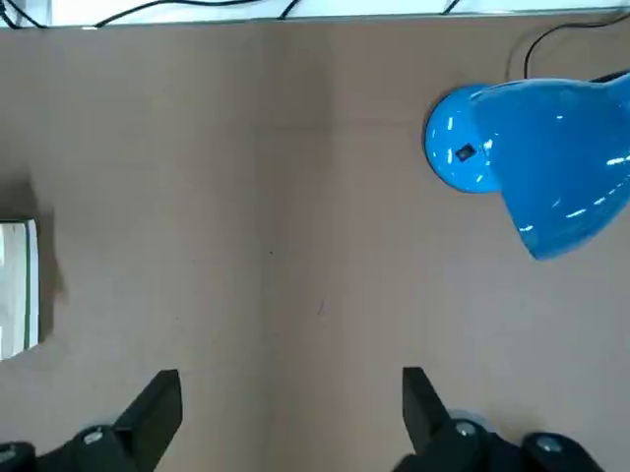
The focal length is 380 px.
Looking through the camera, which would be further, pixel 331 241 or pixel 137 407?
pixel 331 241

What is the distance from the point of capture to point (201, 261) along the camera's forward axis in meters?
0.508

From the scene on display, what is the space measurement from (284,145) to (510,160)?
13.68 inches

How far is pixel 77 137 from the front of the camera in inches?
19.70

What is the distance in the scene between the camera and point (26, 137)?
50.0 centimetres

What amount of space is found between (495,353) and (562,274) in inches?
5.43

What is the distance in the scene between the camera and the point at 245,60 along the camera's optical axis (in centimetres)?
49.5

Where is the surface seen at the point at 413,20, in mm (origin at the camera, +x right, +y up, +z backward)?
(126, 282, -490)

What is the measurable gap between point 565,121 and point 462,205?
12.77 inches

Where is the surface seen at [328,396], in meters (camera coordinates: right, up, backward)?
(0.016, -0.216, -0.515)

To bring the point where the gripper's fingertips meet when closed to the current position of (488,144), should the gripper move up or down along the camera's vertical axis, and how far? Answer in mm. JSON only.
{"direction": "up", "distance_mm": 103}

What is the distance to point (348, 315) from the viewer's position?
0.510m

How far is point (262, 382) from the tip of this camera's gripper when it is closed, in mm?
392

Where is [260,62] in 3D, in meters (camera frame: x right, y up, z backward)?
(-0.073, 0.229, -0.495)

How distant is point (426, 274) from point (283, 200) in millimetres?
215

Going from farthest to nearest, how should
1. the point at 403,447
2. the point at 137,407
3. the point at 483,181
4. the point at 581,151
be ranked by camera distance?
the point at 403,447
the point at 483,181
the point at 581,151
the point at 137,407

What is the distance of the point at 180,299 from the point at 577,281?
53.2cm

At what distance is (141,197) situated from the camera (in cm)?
50.4

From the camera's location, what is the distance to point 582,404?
20.24 inches

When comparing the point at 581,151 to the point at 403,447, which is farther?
the point at 403,447

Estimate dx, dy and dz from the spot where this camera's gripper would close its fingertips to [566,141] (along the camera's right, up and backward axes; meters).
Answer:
(0.131, 0.102, -0.029)

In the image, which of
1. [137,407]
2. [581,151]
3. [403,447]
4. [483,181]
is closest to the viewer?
[137,407]

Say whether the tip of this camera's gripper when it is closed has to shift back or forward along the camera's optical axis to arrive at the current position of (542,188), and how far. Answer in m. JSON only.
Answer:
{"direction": "forward", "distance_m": 0.034}

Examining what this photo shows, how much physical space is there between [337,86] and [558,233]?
0.370 metres

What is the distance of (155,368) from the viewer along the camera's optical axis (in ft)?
1.691

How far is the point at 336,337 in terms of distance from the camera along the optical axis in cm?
51.2
